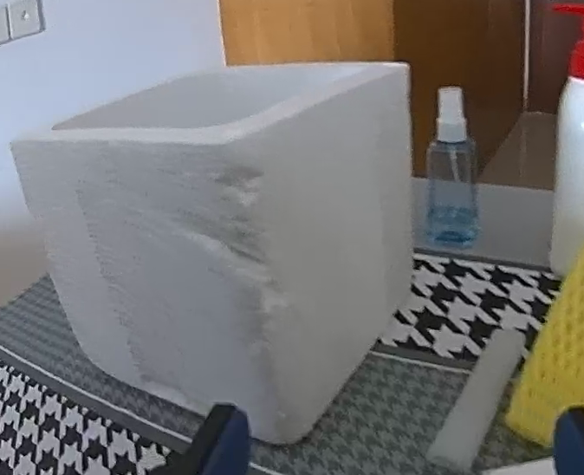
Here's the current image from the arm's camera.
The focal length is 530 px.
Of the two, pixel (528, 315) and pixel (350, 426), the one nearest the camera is pixel (350, 426).
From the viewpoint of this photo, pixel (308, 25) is 149.0 centimeters away.
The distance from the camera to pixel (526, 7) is 322.7 centimeters.
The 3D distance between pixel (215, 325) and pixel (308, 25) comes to 141.8 centimeters.
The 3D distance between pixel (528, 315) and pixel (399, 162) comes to 13.5 centimeters.
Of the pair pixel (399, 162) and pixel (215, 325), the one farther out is pixel (399, 162).
